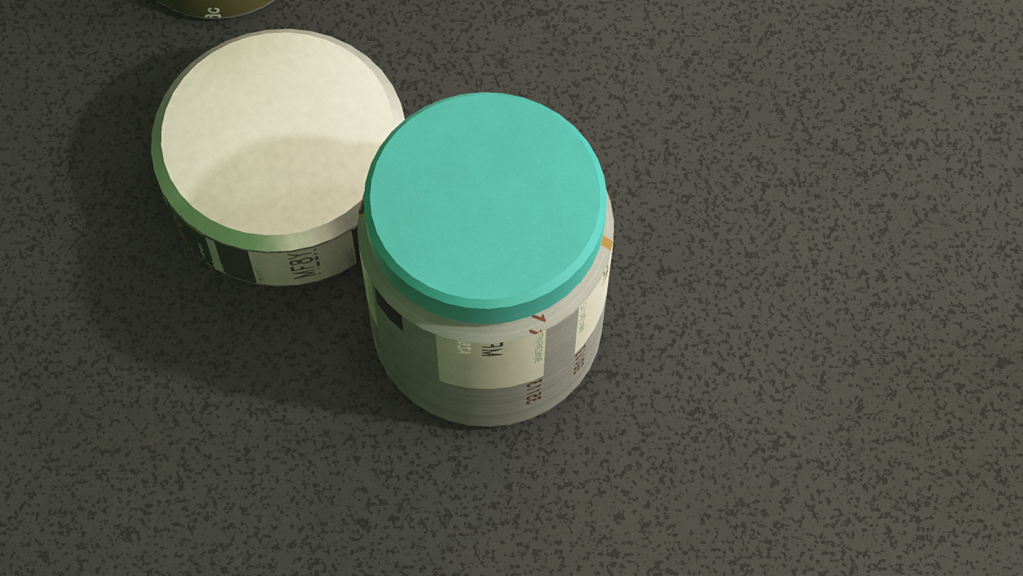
Of the jar @ [486, 257] and the point at [129, 76], the more distant from the viewpoint is the point at [129, 76].
The real-world distance between the point at [527, 308] and the jar @ [486, 257] is approximately 2 cm.
The can @ [272, 153] lies at roughly 61 cm from the camera.
The distance between the lens and the point at [272, 262] is 60 cm.
Seen from the camera, the point at [527, 308] lies at a depth of 53 cm.
